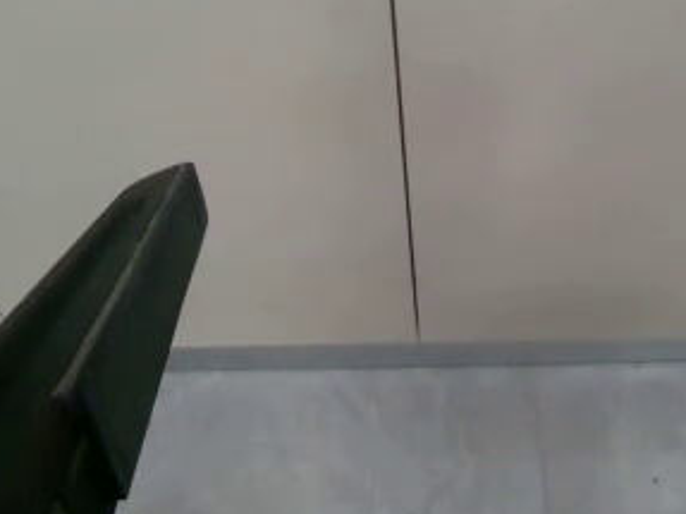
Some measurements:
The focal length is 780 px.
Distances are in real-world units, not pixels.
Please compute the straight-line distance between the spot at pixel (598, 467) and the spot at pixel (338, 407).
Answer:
10.9 inches.
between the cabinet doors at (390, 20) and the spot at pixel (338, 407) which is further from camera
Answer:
The spot at pixel (338, 407).
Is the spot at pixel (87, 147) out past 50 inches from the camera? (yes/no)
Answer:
No.
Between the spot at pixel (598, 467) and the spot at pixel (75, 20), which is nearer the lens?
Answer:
The spot at pixel (75, 20).
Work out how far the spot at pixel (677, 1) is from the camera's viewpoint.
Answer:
18.8 inches.
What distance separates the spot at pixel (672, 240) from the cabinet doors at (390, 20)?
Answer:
12.4 inches.
